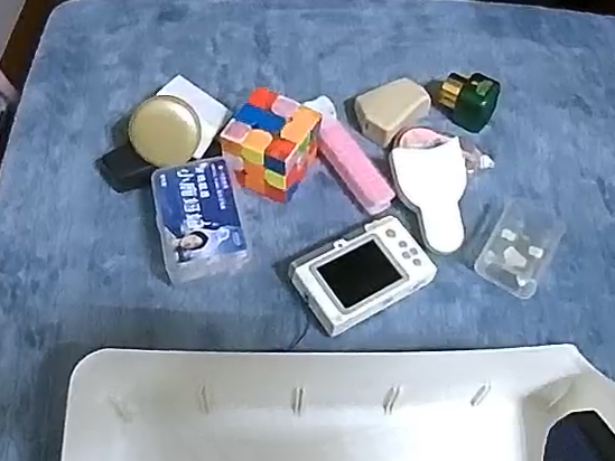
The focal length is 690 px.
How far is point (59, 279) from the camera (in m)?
0.479
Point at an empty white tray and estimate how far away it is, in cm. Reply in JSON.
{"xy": [590, 395], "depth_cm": 37.1}
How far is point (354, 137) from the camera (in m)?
0.545
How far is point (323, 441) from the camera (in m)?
0.415
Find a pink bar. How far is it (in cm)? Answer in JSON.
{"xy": [355, 162], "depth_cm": 50.7}
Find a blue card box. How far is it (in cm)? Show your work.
Pixel: (201, 222)
Endpoints: (157, 229), (238, 210)
Size in pixels = sqrt((238 - 157)^2 + (229 - 210)^2) = 83 px
Real size ≈ 5.7 cm
Distance = focal length * real size / size in pixels = 690 * 5.7 / 83 = 47.4 cm
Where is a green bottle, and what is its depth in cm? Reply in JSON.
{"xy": [469, 99], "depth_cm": 52.7}
